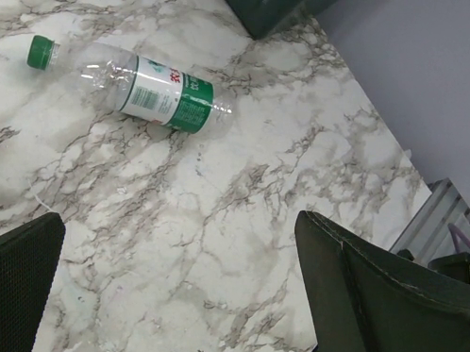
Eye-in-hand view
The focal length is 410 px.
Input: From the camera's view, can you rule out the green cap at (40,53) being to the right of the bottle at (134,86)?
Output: Yes.
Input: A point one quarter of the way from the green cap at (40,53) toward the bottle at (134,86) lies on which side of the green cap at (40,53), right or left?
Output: Right.
